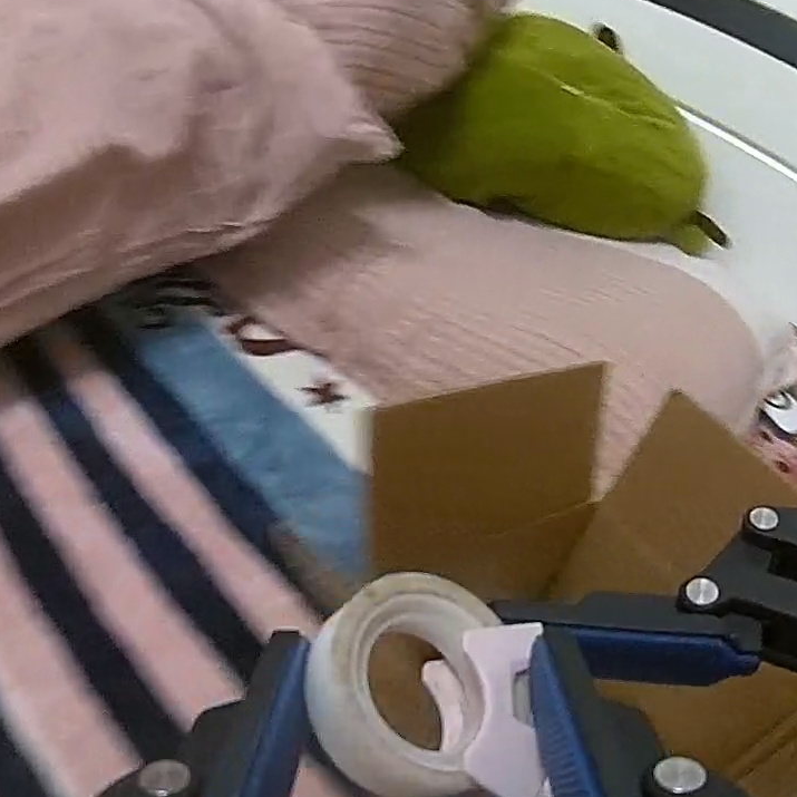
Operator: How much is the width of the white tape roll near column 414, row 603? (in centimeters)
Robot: 3 centimeters
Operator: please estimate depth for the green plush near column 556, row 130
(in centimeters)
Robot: 58 centimeters
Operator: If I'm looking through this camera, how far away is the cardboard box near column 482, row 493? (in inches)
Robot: 11 inches
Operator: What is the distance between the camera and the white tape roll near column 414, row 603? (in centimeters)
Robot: 12 centimeters
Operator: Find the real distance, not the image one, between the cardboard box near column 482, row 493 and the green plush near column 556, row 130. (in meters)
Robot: 0.46 meters
